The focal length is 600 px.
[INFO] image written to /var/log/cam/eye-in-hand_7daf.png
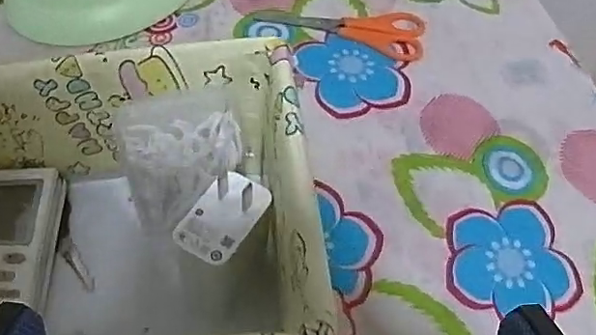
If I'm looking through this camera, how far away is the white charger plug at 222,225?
257 mm
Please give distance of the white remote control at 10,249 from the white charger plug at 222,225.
119 mm
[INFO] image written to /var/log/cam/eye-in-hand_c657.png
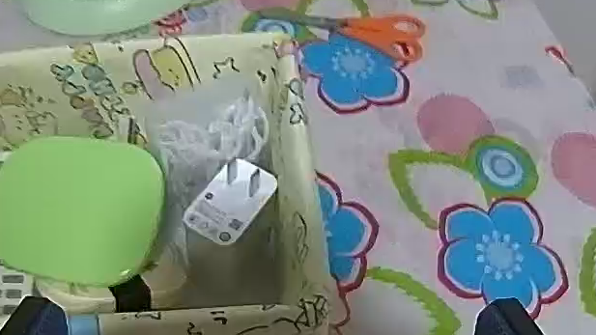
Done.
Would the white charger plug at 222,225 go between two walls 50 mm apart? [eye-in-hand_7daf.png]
yep
